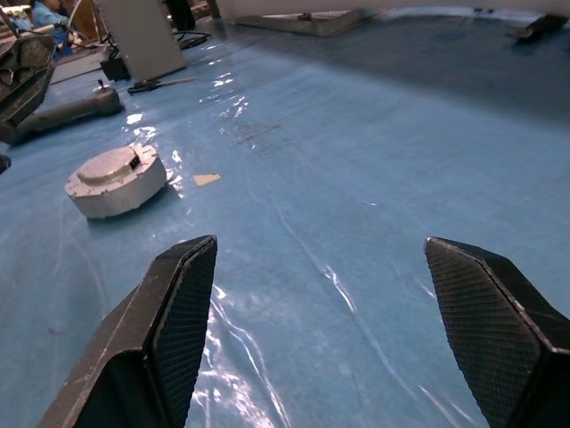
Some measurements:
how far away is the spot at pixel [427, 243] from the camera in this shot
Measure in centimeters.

Approx. 10.3 centimeters.

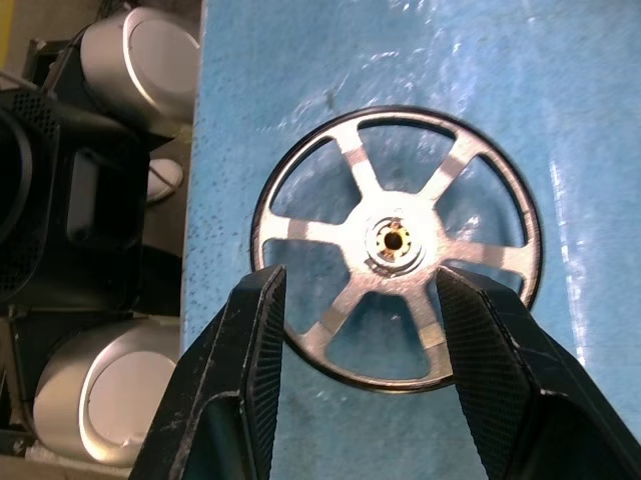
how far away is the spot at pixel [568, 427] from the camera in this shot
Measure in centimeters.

Approx. 5.9 centimeters.

